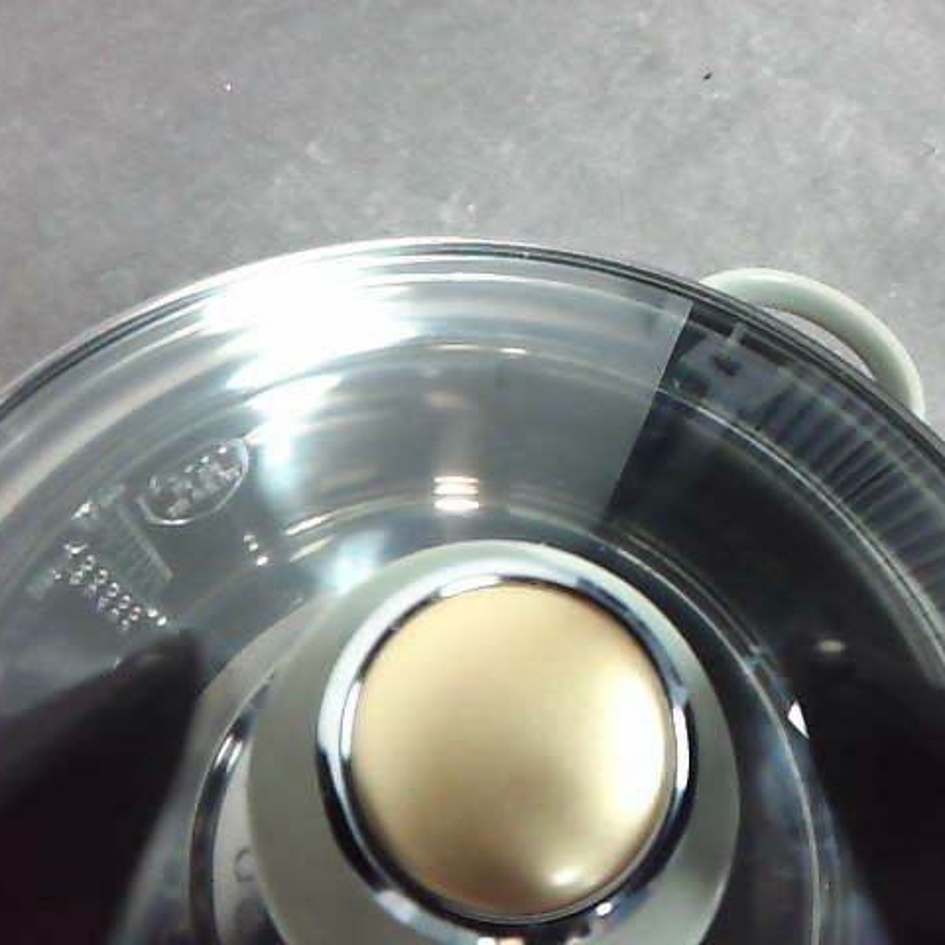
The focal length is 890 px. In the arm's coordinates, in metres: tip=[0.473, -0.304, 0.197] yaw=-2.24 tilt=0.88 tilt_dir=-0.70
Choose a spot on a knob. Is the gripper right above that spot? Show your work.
Knob: at (508, 751)
Where the gripper would land: (492, 654)
Gap right in the picture ≈ 0.002 m
Gap up in the picture ≈ -0.017 m
Picture right, in the arm's axes = (cos(yaw), sin(yaw)) = (cos(-2.24), sin(-2.24)) = (-0.620, -0.784)
Picture up, in the arm's axes = (-sin(yaw), cos(yaw)) = (0.784, -0.620)
Move = gap right × picture right + gap up × picture up = 0.002 × (-0.620, -0.784) + (-0.017) × (0.784, -0.620) = (-0.015, 0.009) m
Goal = tip + move = (0.473, -0.304) + (-0.015, 0.009) = (0.458, -0.295) m
Length of the move = √((-0.015)² + 0.009²) = 0.017 m
Lined up (within 0.02 m)? 0.017 < 0.02, so yes
